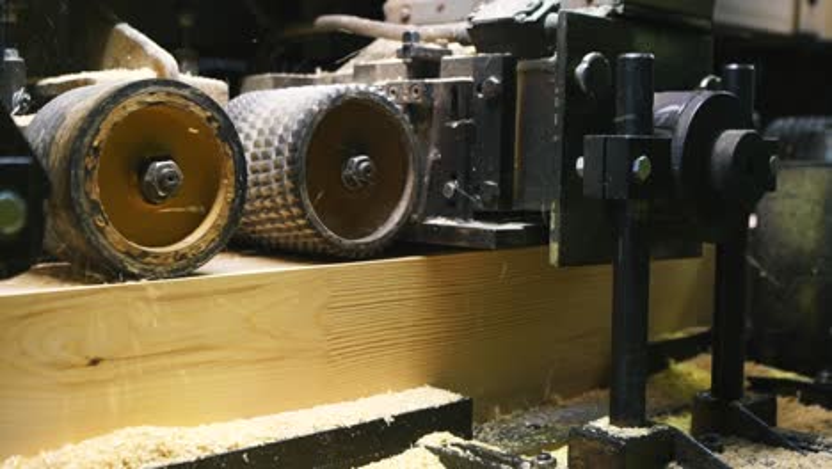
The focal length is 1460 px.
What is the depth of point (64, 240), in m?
1.01
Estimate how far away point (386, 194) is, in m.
1.21
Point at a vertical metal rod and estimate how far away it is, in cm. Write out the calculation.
Pixel: (632, 256)
Edge pixels: (628, 423), (635, 54)
Size in the image = √((635 − 628)² + (423 − 54)²) = 369 px
True size ≈ 26.0 cm
Distance = focal length × true size / size in the image = 1460 × 26.0 / 369 = 102.9 cm
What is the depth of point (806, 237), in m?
1.41
